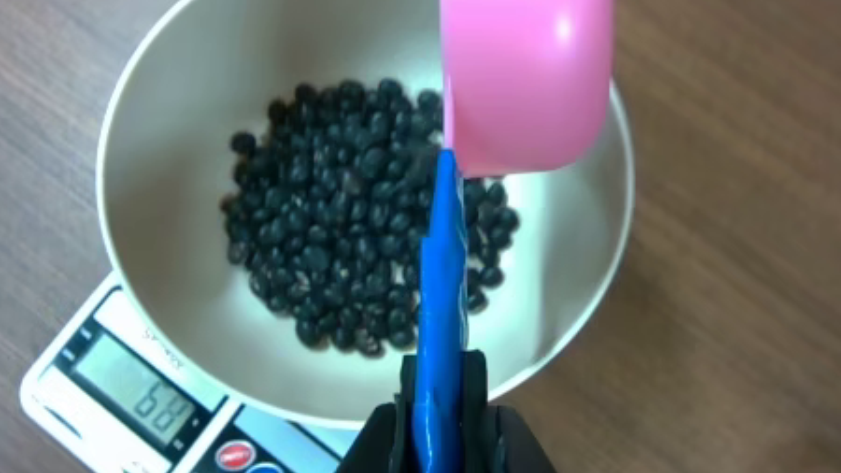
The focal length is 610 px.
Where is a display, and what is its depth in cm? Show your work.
Pixel: (109, 367)
Endpoints: (89, 350), (180, 427)
Apparent span = sqrt((180 - 89)**2 + (427 - 350)**2) = 119 px
Physical span ~ 5.0 cm
Distance = focal length * physical span / apparent span = 610 * 5.0 / 119 = 25.6 cm
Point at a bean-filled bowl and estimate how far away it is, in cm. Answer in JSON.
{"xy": [283, 75], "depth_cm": 24.8}
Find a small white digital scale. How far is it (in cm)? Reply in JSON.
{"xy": [221, 468], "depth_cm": 23.7}
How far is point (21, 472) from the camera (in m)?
0.25
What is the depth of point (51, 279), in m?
0.27
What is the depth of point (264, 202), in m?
0.24
